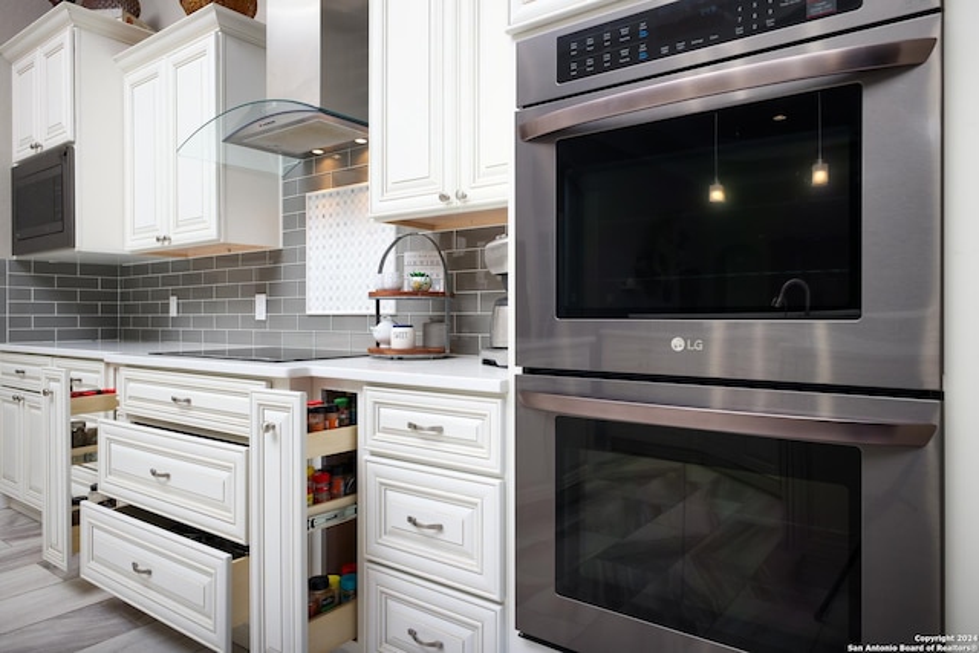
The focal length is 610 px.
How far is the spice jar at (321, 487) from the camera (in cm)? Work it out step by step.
Edges: (321, 469), (322, 502)
True size ~ 8.3 cm
Apparent size = sqrt((322 - 321)**2 + (502 - 469)**2) = 33 px
Distance = focal length * true size / apparent size = 610 * 8.3 / 33 = 153.4 cm
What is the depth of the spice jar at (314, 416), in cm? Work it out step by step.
Edges: (316, 400), (316, 432)
True size ~ 8.1 cm
Apparent size = 432 - 400 = 32 px
Distance = focal length * true size / apparent size = 610 * 8.1 / 32 = 154.4 cm
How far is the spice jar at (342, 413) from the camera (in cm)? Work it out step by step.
Edges: (340, 396), (344, 426)
True size ~ 8.1 cm
Apparent size = sqrt((344 - 340)**2 + (426 - 396)**2) = 30 px
Distance = focal length * true size / apparent size = 610 * 8.1 / 30 = 164.7 cm
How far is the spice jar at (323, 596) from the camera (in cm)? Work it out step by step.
Edges: (316, 575), (316, 615)
True size ~ 10.7 cm
Apparent size = 615 - 575 = 40 px
Distance = focal length * true size / apparent size = 610 * 10.7 / 40 = 163.2 cm
